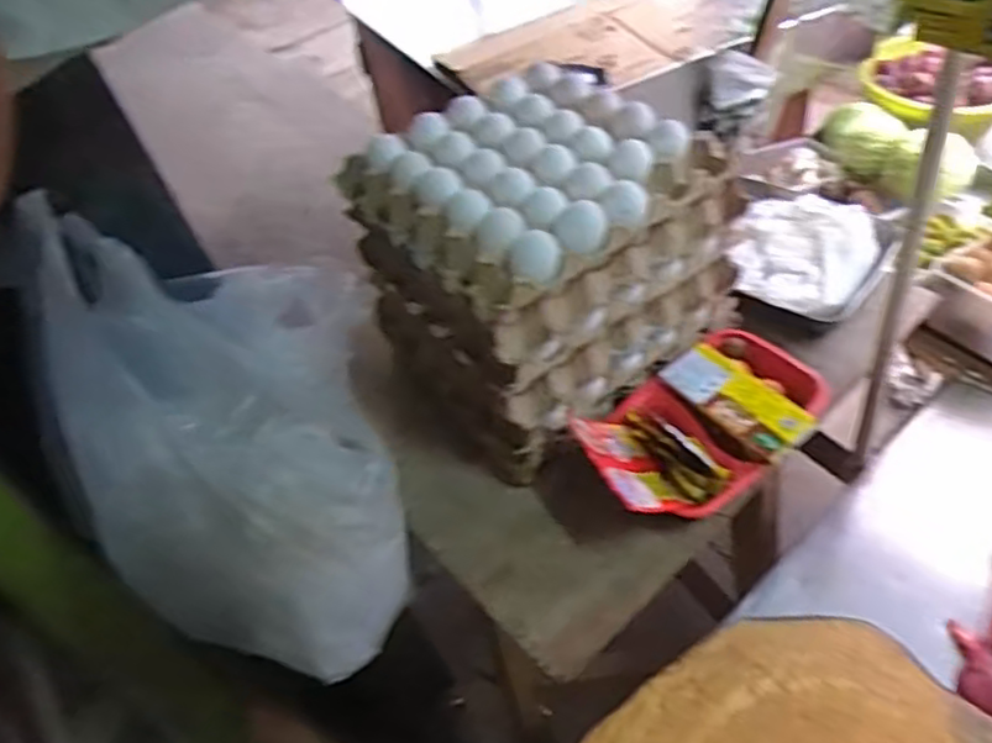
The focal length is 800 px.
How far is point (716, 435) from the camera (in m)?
0.720
